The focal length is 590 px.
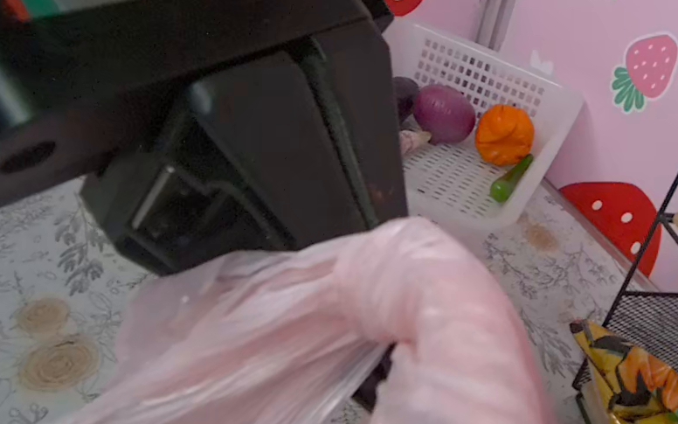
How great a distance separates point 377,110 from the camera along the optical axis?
12.5cm

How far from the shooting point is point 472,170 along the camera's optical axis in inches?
25.67

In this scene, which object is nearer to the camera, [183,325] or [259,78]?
[259,78]

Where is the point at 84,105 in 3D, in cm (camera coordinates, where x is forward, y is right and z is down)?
(9.4, -3.4, -1.5)

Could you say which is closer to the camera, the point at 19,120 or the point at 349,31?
the point at 19,120

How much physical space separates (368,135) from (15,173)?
0.185ft

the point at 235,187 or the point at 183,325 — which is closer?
the point at 235,187

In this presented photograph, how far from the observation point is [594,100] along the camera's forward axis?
629 mm

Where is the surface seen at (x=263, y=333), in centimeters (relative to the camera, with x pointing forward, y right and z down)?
(12.3, -1.2, 2.1)

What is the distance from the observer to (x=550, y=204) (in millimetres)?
637

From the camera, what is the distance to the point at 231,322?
0.126 m

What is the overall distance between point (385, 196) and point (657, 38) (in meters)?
0.551

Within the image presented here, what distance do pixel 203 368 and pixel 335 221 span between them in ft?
0.121

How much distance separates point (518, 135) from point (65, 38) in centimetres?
58.7

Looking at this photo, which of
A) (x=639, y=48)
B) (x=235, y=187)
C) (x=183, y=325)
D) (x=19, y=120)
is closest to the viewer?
(x=19, y=120)

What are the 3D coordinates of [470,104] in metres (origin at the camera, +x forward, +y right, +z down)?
(0.671, 0.154, -0.118)

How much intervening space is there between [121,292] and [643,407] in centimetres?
35.3

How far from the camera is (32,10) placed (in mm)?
94

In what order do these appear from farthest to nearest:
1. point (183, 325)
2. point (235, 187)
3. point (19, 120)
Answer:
point (183, 325)
point (235, 187)
point (19, 120)

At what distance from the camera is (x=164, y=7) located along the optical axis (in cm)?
10.4

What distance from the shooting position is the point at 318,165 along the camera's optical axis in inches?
4.58

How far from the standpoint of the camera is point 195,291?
0.137 m

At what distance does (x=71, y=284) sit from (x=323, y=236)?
15.51 inches
